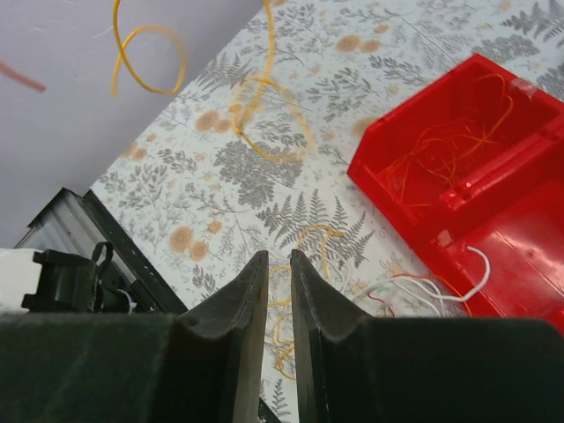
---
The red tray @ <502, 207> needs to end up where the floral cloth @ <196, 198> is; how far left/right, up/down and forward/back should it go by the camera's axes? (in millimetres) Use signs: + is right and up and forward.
(-351, 17, 177)

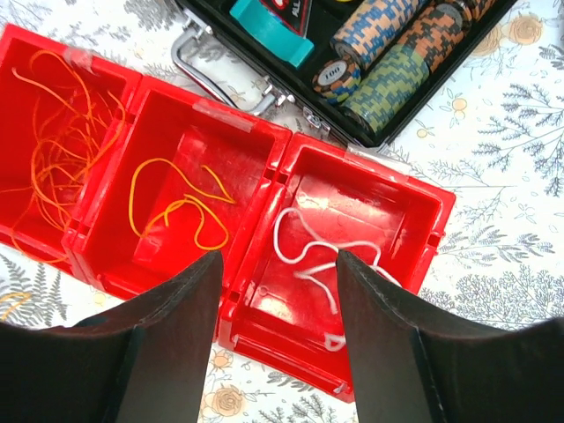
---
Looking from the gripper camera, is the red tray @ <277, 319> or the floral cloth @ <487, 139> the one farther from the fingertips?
floral cloth

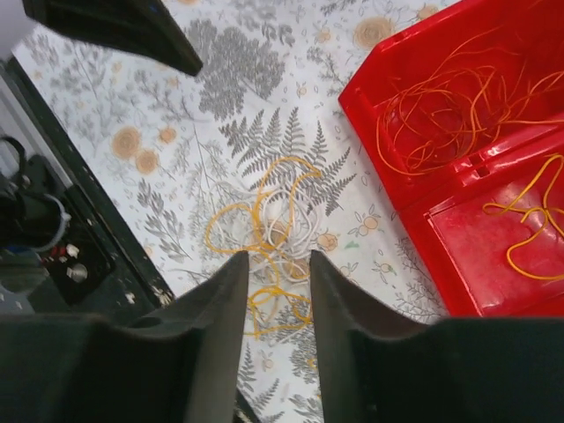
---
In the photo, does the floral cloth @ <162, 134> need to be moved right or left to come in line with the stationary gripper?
right

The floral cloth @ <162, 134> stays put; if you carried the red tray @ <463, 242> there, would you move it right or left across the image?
left

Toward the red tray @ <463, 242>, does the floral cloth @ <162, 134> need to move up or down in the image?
down

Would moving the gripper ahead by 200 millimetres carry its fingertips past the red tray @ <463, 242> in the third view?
Yes.

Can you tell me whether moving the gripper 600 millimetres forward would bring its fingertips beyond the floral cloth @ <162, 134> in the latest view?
Yes.

